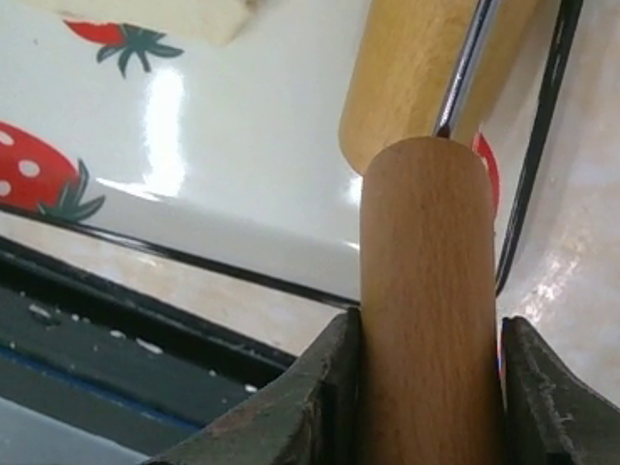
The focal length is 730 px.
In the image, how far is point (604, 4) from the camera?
0.197 m

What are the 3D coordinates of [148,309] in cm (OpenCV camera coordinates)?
(-8.1, 4.0, 40.1)

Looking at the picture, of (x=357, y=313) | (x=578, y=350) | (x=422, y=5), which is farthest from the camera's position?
(x=578, y=350)

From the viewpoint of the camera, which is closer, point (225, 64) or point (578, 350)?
point (225, 64)

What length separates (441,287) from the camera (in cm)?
12.7

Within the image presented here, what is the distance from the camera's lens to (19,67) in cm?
30.4

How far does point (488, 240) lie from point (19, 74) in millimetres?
230

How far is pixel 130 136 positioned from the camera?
12.07 inches

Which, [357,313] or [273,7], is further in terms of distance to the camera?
[273,7]

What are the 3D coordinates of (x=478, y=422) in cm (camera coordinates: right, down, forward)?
(2.6, 3.0, 11.2)

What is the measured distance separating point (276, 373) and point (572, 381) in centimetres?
30.2

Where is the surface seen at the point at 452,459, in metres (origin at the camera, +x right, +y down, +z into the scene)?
(0.021, 0.034, 0.107)

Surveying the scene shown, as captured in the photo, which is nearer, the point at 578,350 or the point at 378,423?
the point at 378,423

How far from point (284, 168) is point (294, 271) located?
0.180ft

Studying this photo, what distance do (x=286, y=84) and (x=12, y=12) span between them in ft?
0.343

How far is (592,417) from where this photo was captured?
0.286 feet

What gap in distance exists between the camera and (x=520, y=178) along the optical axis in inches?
9.78

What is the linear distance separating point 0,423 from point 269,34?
1.293 feet

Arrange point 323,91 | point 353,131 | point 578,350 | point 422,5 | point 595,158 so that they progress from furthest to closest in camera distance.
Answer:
point 578,350 → point 323,91 → point 595,158 → point 353,131 → point 422,5

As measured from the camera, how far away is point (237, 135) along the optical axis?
285mm

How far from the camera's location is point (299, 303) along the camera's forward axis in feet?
1.132

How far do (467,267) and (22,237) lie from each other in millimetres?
303

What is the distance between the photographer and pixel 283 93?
0.862ft
